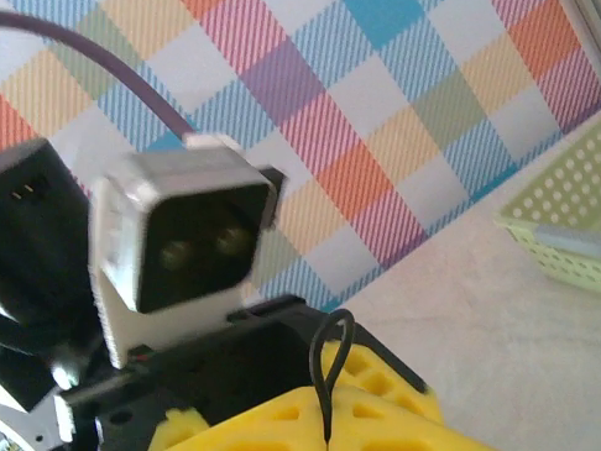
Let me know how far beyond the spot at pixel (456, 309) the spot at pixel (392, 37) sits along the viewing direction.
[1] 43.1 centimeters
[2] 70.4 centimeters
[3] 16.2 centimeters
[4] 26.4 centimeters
3
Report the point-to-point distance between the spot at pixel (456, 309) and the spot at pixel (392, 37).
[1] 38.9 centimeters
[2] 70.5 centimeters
1
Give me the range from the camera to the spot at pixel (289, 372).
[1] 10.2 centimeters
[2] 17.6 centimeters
2
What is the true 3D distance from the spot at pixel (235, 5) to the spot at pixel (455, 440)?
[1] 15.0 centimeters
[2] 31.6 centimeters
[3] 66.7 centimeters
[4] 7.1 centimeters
3
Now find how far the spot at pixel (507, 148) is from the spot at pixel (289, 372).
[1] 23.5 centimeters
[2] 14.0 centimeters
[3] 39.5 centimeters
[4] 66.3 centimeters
4
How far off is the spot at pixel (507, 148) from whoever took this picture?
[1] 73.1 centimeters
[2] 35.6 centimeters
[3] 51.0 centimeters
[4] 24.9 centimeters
1
